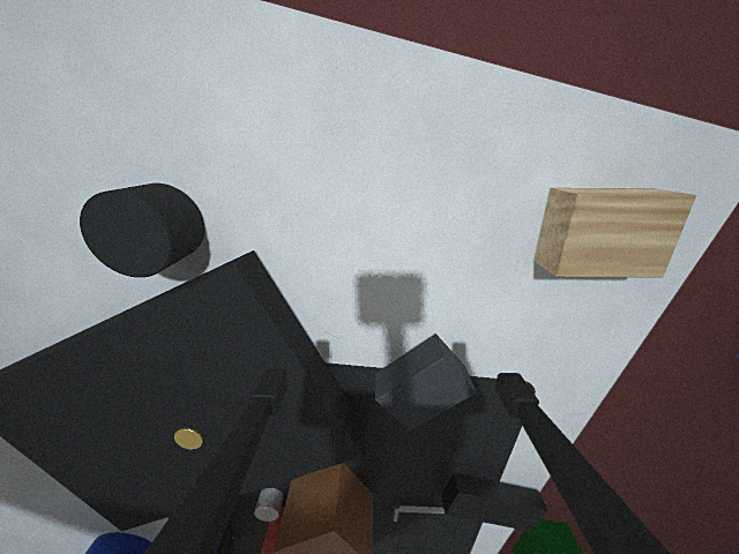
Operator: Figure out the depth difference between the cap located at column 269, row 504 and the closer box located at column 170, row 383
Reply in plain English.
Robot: 7.4 cm farther.
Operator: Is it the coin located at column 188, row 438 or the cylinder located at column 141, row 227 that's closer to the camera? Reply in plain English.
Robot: the cylinder
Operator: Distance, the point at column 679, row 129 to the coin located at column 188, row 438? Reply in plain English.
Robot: Roughly 37.3 cm in a straight line.
